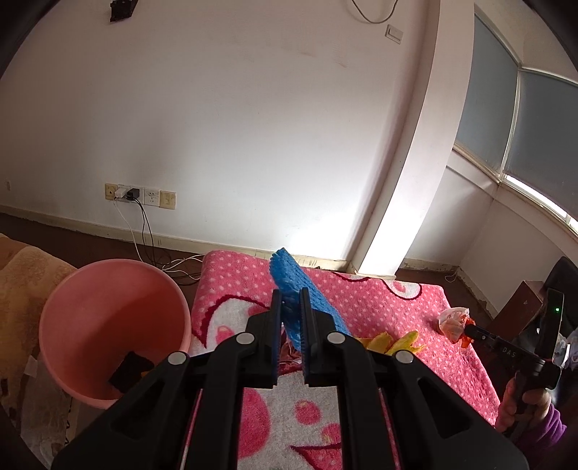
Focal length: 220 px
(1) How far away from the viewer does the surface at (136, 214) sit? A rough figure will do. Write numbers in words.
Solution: Ninety-four centimetres.
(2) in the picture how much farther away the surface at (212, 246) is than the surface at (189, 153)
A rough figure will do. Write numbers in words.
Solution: Twenty-five centimetres.
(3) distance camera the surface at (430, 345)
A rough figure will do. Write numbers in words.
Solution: Thirty-one centimetres.
